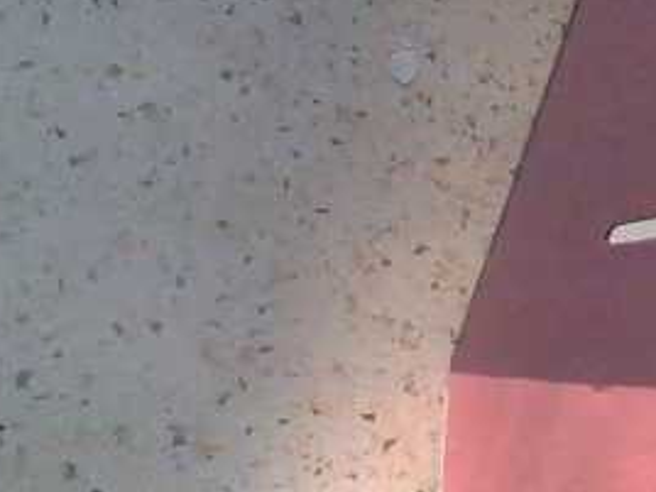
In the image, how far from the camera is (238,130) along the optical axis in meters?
0.195

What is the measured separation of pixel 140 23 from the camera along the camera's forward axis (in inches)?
7.45

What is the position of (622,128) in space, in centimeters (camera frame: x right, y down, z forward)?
(5.8, -2.3, 18.1)

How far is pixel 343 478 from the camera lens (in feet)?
0.652

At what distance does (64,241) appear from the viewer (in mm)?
181

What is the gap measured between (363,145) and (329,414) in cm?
5.7

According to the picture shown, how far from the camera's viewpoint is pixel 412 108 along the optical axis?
0.692ft

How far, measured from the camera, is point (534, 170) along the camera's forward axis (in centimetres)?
21.2

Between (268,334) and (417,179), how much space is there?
0.047 meters

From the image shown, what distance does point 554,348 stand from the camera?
0.176 metres

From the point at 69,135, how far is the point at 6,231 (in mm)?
21

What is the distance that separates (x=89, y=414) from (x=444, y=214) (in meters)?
0.084

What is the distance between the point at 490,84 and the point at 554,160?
2.7cm

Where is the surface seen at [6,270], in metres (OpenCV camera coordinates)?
(-0.056, 0.004, 0.177)

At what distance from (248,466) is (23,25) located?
9.3 centimetres

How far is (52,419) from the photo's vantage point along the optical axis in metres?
0.178

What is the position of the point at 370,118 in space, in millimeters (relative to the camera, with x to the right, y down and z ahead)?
(10, -28, 207)

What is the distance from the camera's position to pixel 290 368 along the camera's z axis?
196mm
